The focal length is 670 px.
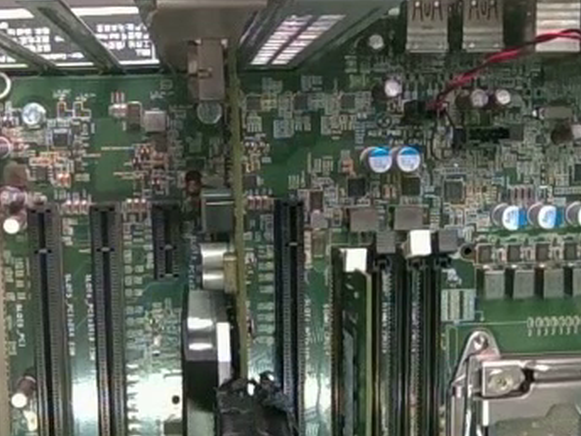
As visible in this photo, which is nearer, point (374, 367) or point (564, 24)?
point (564, 24)

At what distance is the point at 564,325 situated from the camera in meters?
0.246

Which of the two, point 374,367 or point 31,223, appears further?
point 374,367

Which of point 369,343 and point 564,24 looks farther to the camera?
point 369,343

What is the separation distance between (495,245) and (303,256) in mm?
68

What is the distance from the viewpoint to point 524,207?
240 mm

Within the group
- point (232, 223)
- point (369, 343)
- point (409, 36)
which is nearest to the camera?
point (232, 223)

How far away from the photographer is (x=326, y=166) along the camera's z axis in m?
0.229

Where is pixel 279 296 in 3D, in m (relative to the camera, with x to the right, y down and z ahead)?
(-0.004, 0.027, 0.229)

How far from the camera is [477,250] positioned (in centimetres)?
23.9

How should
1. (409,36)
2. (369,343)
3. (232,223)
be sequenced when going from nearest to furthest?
(232,223)
(409,36)
(369,343)

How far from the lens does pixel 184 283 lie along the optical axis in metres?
0.224

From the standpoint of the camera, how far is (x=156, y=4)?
0.380ft

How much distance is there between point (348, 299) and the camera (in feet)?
0.756

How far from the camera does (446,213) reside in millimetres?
236

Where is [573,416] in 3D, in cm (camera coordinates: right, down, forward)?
(10.0, 7.0, 24.8)

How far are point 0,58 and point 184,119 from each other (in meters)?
0.062

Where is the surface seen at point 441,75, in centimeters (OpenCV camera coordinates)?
(5.0, -4.8, 22.9)

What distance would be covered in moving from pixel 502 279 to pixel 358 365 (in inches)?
2.27

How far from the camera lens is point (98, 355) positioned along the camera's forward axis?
22.3 cm

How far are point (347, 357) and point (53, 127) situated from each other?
0.417ft

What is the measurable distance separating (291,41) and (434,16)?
0.221 ft

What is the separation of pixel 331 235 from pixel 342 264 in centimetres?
1.4
